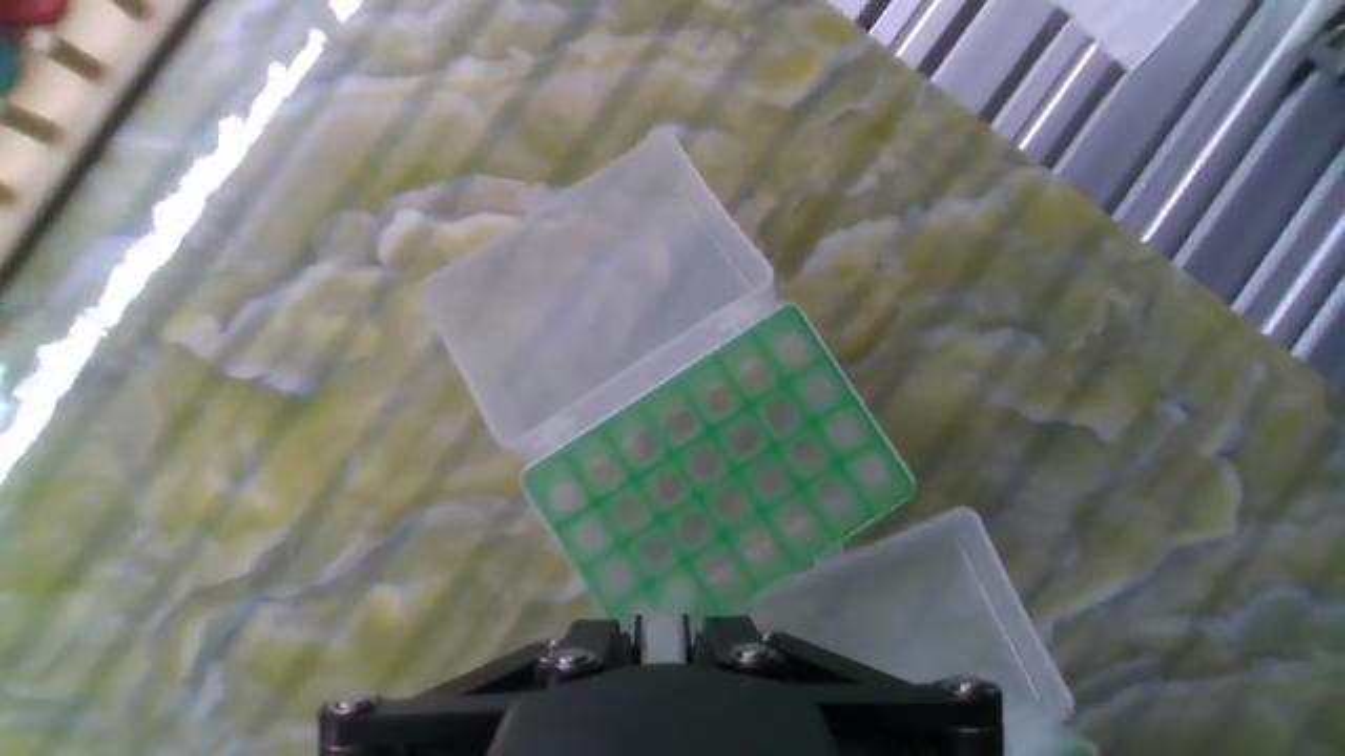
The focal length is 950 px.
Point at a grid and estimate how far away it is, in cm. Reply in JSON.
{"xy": [736, 473], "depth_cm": 34.9}
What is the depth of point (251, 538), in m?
0.478
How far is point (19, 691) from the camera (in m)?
0.475
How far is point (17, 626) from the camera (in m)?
0.475
